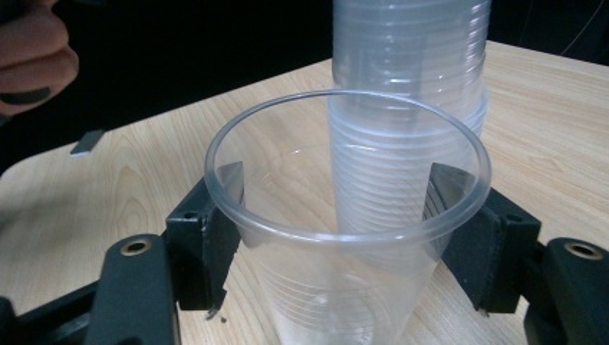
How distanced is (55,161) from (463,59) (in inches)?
15.30

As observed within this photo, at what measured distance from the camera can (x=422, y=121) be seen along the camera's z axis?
0.323 ft

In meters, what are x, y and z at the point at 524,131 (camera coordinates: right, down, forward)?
(0.185, -0.034, 0.260)

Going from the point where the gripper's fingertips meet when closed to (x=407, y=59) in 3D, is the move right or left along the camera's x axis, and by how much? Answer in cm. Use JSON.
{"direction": "right", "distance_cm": 2.7}

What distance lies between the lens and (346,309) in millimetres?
70

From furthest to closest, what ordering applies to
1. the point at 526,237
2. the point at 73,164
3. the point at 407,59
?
the point at 73,164 → the point at 407,59 → the point at 526,237

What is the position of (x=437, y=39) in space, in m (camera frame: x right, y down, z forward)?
(0.044, -0.044, 0.102)

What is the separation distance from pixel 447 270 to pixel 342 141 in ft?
0.324

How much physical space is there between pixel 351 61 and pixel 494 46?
1.285ft

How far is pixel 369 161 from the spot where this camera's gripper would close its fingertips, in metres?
0.025

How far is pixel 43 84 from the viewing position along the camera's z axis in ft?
0.595

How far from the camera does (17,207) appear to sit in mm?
273

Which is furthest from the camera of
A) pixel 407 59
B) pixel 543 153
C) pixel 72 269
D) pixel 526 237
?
pixel 543 153

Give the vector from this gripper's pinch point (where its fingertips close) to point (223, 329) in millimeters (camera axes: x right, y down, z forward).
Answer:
(-51, 76, 49)

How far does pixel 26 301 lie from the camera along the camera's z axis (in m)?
0.194

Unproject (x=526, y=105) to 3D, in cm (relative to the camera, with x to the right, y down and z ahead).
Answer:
(20.8, -6.2, 29.0)

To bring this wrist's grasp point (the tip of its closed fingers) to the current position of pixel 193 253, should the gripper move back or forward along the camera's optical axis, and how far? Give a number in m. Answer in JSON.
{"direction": "back", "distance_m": 0.047}

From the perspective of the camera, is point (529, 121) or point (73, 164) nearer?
point (529, 121)

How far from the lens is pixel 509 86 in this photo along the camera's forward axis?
321mm

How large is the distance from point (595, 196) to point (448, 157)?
0.186 m

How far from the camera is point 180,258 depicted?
0.066 m

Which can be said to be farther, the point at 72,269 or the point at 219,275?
the point at 72,269

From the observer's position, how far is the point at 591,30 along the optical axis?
1.036m

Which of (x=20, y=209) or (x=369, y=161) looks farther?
(x=20, y=209)

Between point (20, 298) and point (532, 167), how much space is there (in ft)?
1.165

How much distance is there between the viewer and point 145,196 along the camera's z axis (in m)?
0.260

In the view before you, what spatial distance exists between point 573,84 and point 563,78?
0.014m
